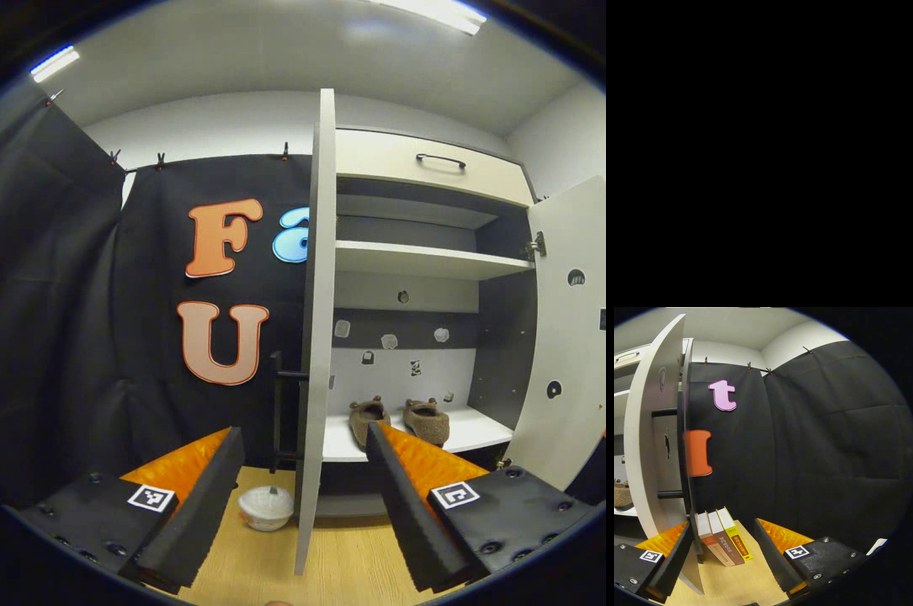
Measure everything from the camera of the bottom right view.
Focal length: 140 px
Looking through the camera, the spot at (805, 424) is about 78.8 cm away.
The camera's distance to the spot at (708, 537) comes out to 31.7 cm.
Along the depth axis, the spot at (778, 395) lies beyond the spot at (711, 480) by 19.5 cm.
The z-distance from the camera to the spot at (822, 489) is 69.5 cm.
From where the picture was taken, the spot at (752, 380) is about 88.8 cm away.
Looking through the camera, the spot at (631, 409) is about 5.7 cm away.
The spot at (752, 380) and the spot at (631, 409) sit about 104.2 cm from each other.
